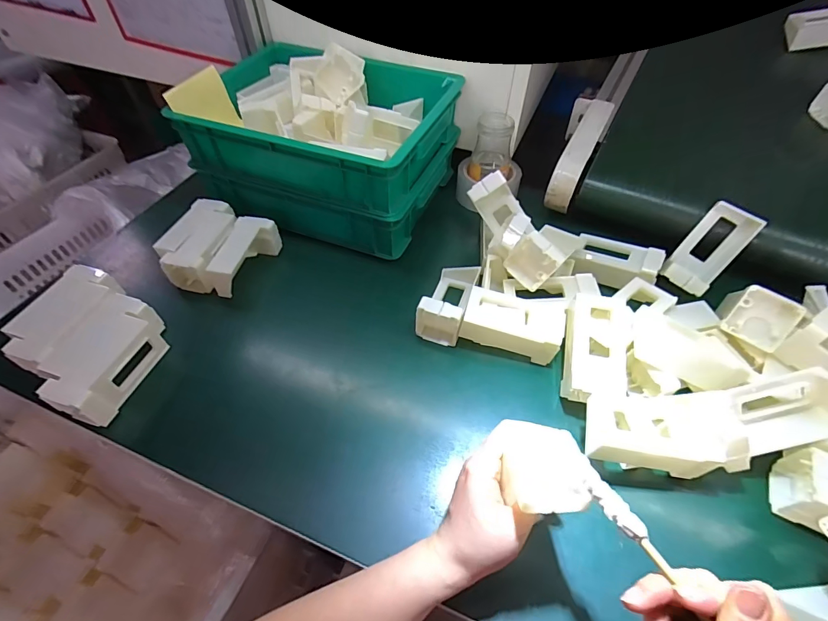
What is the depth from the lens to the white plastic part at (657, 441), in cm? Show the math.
Edges: (584, 444), (748, 440)
Physical size across the view ≈ 15.1 cm
Apparent size = √((748 - 584)² + (444 - 440)²) = 164 px
Focal length ≈ 410 px
Distance from the camera = focal length × physical size / apparent size = 410 × 15.1 / 164 = 37.8 cm
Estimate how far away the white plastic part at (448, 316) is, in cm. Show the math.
Edges: (456, 267), (430, 342)
Physical size across the view ≈ 9.8 cm
Apparent size = √((456 - 430)² + (342 - 267)²) = 79 px
Distance from the camera = focal length × physical size / apparent size = 410 × 9.8 / 79 = 50.9 cm
